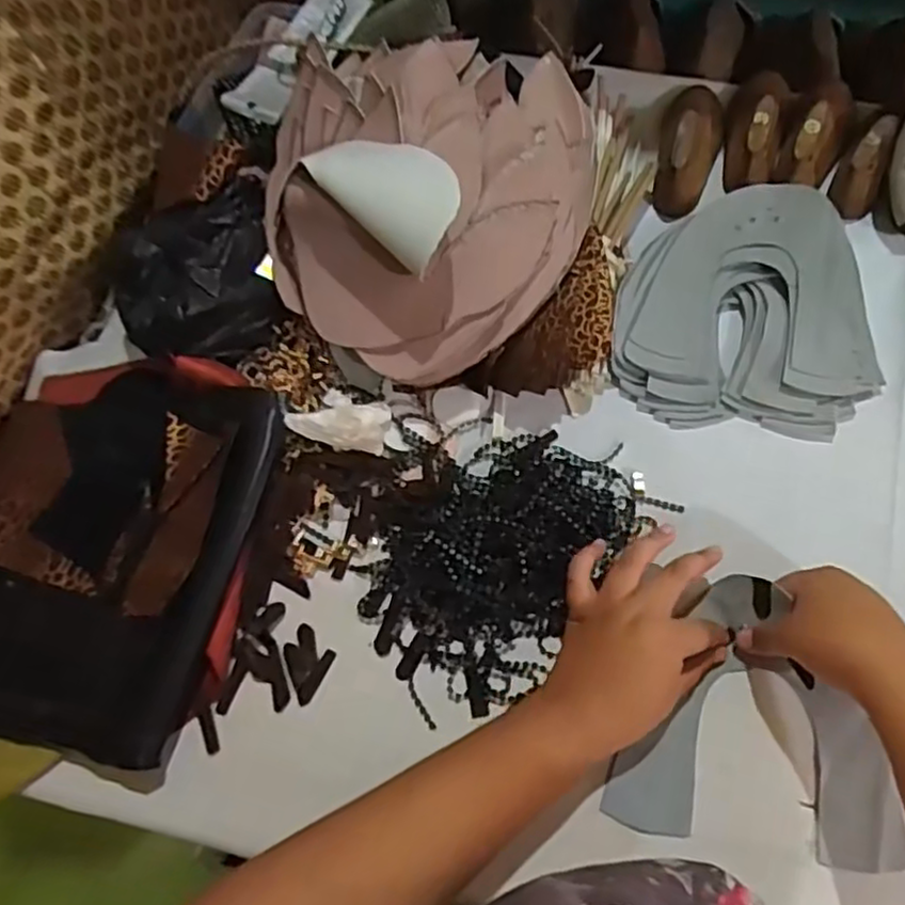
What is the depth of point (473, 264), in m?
0.449
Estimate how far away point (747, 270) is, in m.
0.515
